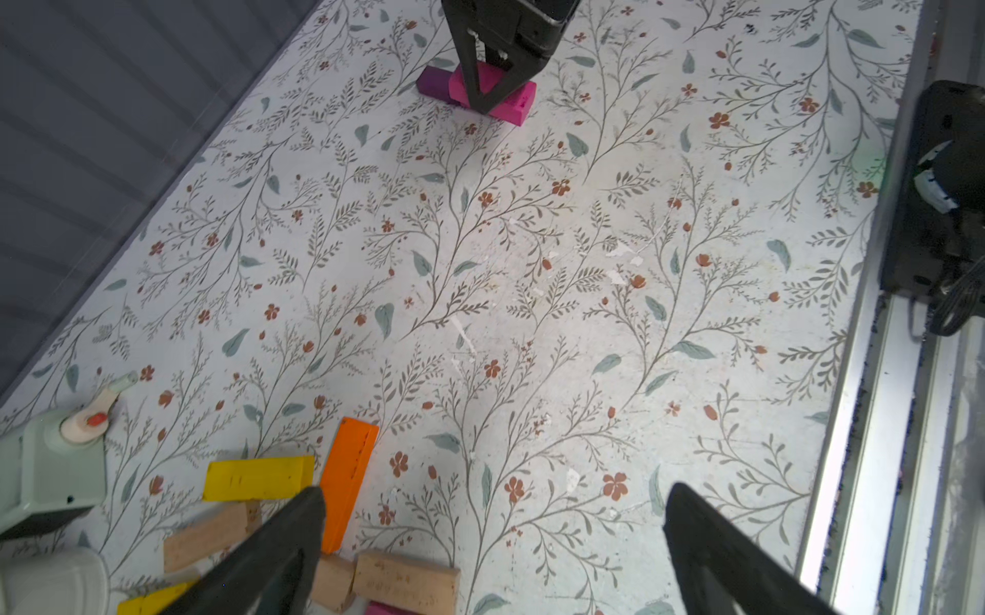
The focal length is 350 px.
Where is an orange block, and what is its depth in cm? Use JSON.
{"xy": [350, 483], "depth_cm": 26.9}
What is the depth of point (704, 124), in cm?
33.4
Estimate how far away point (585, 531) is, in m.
0.244
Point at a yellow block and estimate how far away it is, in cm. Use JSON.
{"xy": [257, 477], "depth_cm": 28.3}
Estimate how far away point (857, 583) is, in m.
0.213
